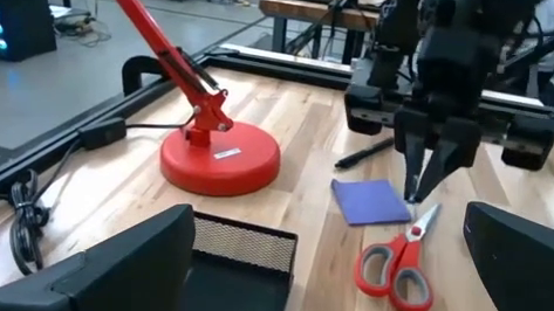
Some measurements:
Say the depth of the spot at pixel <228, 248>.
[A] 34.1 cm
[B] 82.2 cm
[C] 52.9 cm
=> A
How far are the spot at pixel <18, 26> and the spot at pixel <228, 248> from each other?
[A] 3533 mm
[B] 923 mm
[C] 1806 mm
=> A
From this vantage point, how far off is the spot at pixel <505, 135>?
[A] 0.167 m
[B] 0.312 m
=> B
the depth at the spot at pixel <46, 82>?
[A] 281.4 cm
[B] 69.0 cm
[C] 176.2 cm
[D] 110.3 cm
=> A
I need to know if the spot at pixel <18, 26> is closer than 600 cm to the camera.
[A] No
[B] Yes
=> B
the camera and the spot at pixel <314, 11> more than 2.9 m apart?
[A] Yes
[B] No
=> B
